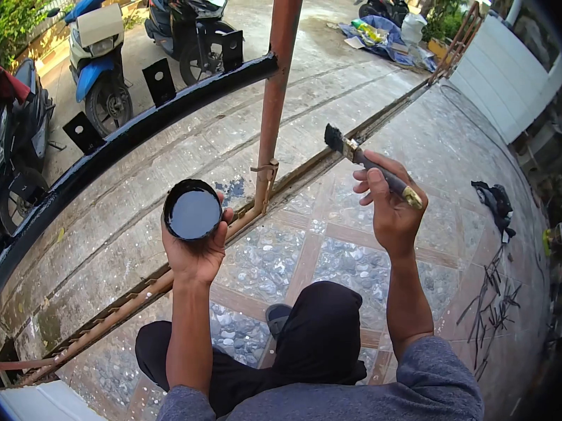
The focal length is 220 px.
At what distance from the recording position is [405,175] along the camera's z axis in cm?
21.3

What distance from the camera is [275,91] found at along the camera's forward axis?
35.7cm

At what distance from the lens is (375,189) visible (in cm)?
22.8

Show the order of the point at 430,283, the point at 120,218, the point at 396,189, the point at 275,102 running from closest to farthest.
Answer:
the point at 396,189
the point at 275,102
the point at 430,283
the point at 120,218

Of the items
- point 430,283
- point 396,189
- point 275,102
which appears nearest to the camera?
point 396,189

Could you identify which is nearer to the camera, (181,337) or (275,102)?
(181,337)

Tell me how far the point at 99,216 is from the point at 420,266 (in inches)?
63.37

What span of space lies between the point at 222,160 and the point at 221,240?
849 mm

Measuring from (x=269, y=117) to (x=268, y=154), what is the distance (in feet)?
0.429

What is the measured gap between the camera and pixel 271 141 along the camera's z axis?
50.2 cm

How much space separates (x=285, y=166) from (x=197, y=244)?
805 millimetres

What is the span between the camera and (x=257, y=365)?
598 millimetres

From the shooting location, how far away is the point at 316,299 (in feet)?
1.082

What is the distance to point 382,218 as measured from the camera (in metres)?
0.229

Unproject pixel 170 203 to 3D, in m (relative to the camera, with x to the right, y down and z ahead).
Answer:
(-0.161, -0.010, 0.287)

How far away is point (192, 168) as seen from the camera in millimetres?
1033

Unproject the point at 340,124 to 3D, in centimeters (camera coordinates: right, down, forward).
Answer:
(37.5, -52.2, 122.4)

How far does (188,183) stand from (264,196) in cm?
49.6

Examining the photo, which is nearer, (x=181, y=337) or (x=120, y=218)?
(x=181, y=337)

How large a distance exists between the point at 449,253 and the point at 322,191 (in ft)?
2.340

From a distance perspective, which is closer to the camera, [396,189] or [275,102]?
[396,189]

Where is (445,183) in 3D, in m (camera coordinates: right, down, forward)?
(0.966, -0.144, 0.991)

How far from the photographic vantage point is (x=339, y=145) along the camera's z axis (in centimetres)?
27.6
